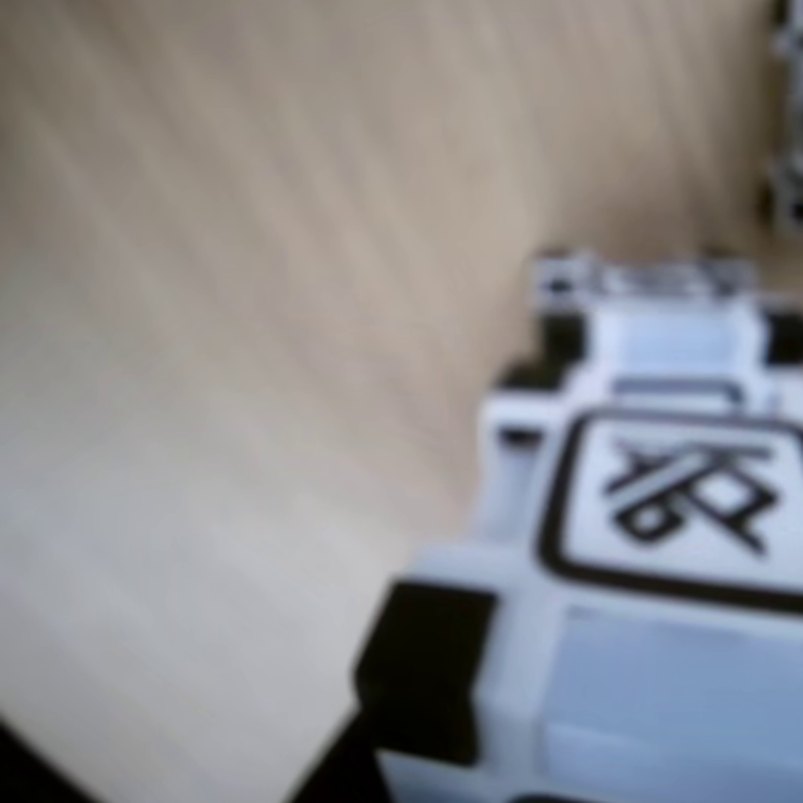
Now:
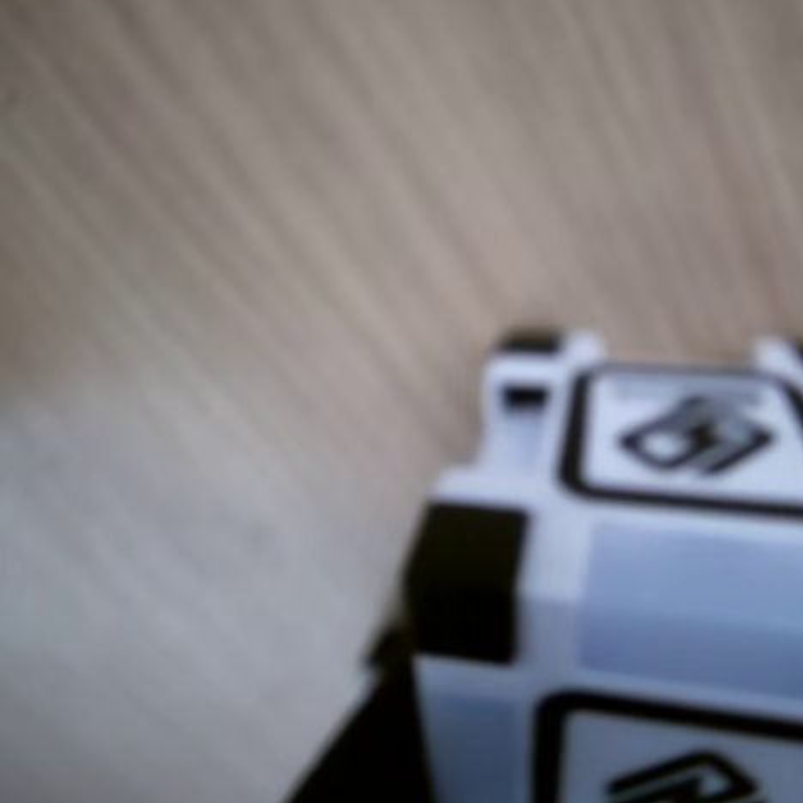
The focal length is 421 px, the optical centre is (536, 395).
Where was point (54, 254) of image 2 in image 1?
[205, 330]
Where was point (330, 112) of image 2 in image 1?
[356, 290]
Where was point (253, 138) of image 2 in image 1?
[316, 295]
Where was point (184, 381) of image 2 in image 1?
[256, 403]
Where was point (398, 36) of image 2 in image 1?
[393, 264]
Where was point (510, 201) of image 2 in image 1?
[441, 342]
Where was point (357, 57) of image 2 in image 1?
[372, 269]
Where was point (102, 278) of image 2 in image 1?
[227, 345]
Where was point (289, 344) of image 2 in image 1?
[316, 392]
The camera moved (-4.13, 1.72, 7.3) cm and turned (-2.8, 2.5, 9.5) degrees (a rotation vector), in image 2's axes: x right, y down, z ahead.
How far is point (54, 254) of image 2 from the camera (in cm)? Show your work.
Same point in image 1: (205, 330)
Lens distortion: too large to triangulate
Depth ≈ 8.2 cm
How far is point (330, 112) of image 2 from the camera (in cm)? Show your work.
Same point in image 1: (356, 290)
Lens distortion: small
With the camera's turn undone = (356, 290) rotated by (2.8, -2.5, -9.5) degrees = (314, 299)
Parallax in y = 299 − 112 = 187 px
Pixels from centre = 299 − 395 = -96 px
Depth = (focal length × move down − pixels from centre × move ahead) ÷ parallax = (421 × 1.72 − (-96) × 7.3) ÷ 187 = (724.12 − (-700.8)) ÷ 187 = 1424.92 ÷ 187 = 7.6 cm
